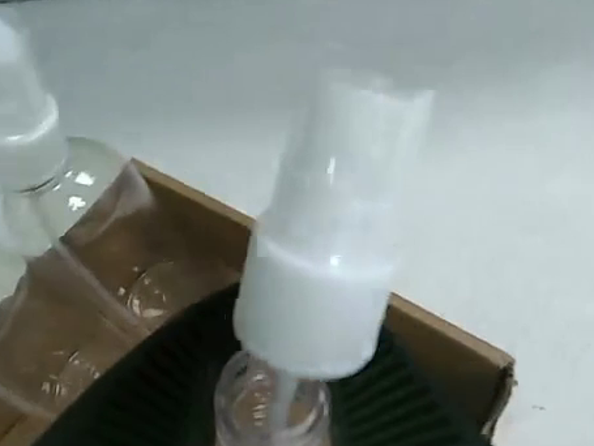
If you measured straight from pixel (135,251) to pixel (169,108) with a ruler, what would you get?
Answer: About 11.9cm apart.
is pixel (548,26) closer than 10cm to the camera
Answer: no
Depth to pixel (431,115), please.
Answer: Maybe 28.6cm.
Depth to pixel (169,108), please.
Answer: Estimated at 32.7cm.
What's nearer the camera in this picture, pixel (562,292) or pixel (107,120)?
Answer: Pixel (562,292), I think.
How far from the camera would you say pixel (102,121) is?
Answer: Around 33.3cm.
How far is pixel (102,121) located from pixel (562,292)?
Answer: Around 25.1cm, point to point.
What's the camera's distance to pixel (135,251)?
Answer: I'd estimate 23.4cm.
